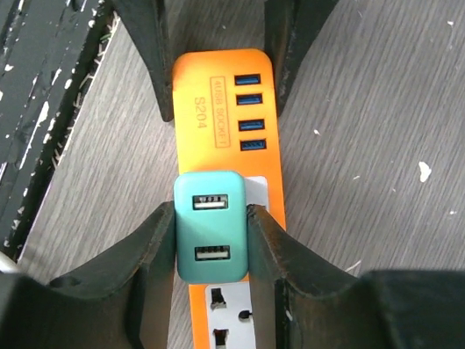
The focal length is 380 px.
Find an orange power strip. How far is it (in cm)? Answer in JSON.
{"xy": [224, 99], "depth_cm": 17.8}
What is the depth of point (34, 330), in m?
0.042
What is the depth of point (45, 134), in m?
0.215
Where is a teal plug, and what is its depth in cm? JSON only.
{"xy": [208, 192], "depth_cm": 13.3}
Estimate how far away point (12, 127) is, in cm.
21.6
